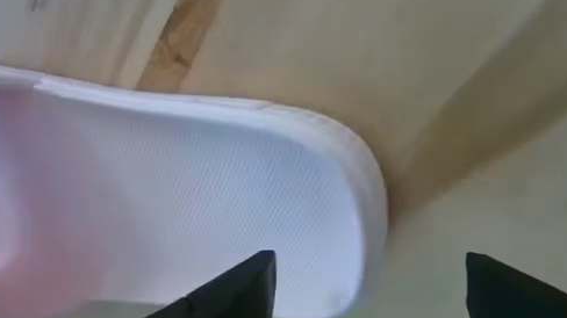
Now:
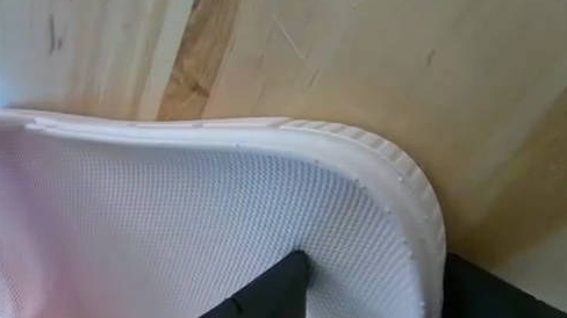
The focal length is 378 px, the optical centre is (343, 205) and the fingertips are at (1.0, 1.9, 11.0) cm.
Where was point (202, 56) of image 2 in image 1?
[186, 33]
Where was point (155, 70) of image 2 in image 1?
[140, 40]
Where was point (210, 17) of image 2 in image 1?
[196, 3]
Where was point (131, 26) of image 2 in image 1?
out of view
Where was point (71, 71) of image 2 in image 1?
[54, 32]
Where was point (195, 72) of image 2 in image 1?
[179, 46]
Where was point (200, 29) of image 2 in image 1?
[187, 11]
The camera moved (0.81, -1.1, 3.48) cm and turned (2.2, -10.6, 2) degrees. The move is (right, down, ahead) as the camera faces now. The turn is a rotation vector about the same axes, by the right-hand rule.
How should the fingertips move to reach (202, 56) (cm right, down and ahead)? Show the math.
In image 1: (186, 33)
Lens distortion: small
Without the rotation = (186, 33) rotated by (-2.2, 10.6, -2) degrees = (260, 63)
Parallax in x = 260 - 202 = 58 px
Pixels from centre = 260 - 343 = -83 px
Depth = (focal length × move right - pixels from centre × move ahead) / parallax = (378 × 0.81 - (-83) × 3.48) / 58 = (306.18 - (-288.84)) / 58 = 595.02 / 58 = 10.3 cm
Right of the camera = (x - centre x) × depth / focal length = (202 - 343) × 10.3 / 378 = -3.8 cm
Down from the camera = (y - centre y) × depth / focal length = (56 - 205) × 10.3 / 378 = -4.1 cm
Offset = (right, down, depth) - fingertips = (-3.8, -4.1, 10.3) - (1.0, 1.9, 11.0) = (-4.8, -6.0, -0.7) cm
Between the fingers? no
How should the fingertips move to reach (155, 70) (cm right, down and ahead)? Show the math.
In image 1: (140, 40)
Lens distortion: small
Without the rotation = (140, 40) rotated by (-2.2, 10.6, -2) degrees = (220, 74)
Parallax in x = 220 - 155 = 65 px
Pixels from centre = 220 - 343 = -123 px
Depth = (focal length × move right - pixels from centre × move ahead) / parallax = (378 × 0.81 - (-123) × 3.48) / 65 = (306.18 - (-428.04)) / 65 = 734.22 / 65 = 11.3 cm
Right of the camera = (x - centre x) × depth / focal length = (155 - 343) × 11.3 / 378 = -5.6 cm
Down from the camera = (y - centre y) × depth / focal length = (70 - 205) × 11.3 / 378 = -4.0 cm
Offset = (right, down, depth) - fingertips = (-5.6, -4.0, 11.3) - (1.0, 1.9, 11.0) = (-6.6, -5.9, 0.3) cm
Between the fingers? no
